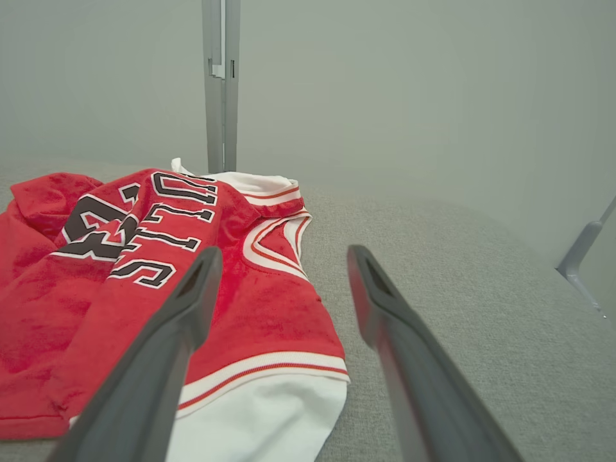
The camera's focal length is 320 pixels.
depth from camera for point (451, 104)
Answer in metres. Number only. 0.695
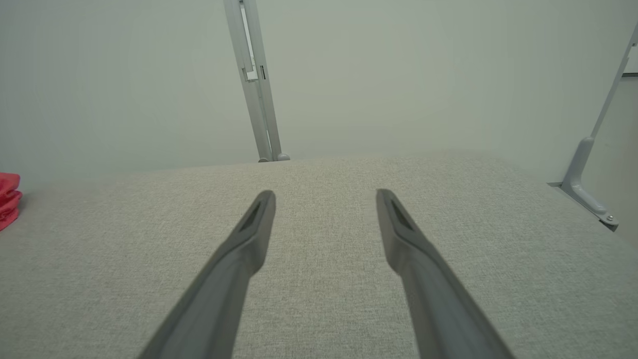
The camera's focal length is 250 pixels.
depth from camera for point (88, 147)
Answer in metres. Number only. 0.711
